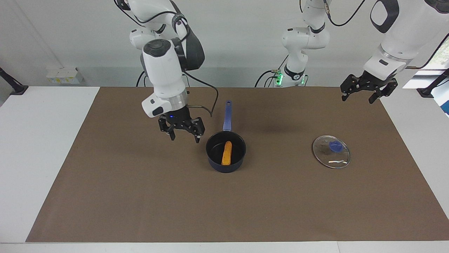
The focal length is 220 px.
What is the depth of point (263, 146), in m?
1.016
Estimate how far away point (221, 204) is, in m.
0.853
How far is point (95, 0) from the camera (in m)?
1.443
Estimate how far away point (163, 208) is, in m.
0.841
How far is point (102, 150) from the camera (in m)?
0.992
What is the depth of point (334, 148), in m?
0.960
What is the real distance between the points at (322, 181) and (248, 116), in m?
0.459
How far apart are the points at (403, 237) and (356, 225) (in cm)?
16.5
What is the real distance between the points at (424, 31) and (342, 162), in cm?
61.8
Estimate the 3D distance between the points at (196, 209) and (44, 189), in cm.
62.5
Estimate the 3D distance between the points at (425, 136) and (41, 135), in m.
1.868
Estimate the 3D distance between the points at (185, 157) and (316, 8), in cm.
89.8
